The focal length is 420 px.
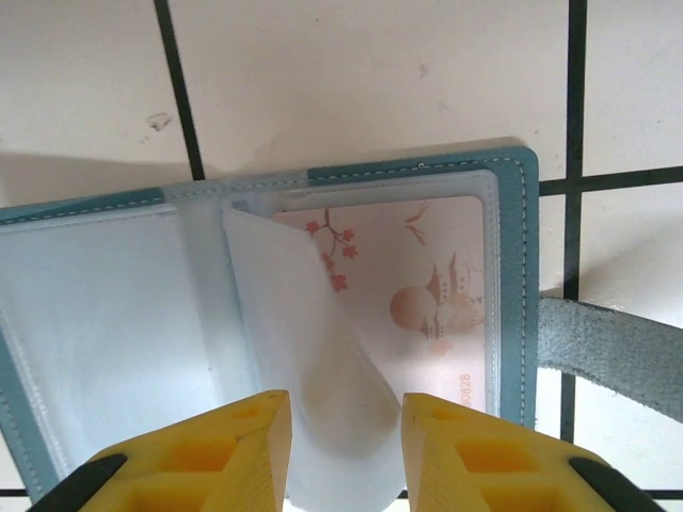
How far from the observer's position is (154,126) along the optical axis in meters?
0.117

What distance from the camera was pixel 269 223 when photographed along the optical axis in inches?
4.44

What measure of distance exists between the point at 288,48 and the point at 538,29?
60mm

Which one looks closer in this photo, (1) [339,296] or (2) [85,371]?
(1) [339,296]

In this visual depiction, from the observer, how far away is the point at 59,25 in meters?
0.112

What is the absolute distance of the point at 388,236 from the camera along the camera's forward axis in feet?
0.365

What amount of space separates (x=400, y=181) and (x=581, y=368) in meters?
0.071

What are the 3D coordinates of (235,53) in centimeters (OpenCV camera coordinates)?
(-2.7, -5.3, 10.8)

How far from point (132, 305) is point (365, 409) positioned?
0.077 meters

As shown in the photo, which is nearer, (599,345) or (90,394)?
(599,345)

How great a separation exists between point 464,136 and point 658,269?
0.206 ft

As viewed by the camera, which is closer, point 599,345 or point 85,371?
point 599,345

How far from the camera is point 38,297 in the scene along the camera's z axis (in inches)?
5.29

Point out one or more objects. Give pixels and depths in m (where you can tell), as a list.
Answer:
- pink card [427,267]: 0.112 m
- lifted clear sleeve [288,309]
- open card holder [521,267]: 0.110 m

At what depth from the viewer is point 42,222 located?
0.128m

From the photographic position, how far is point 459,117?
0.106 meters

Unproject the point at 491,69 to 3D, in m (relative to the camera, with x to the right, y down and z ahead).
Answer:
(0.037, -0.046, 0.102)

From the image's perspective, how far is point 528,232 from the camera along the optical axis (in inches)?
4.25
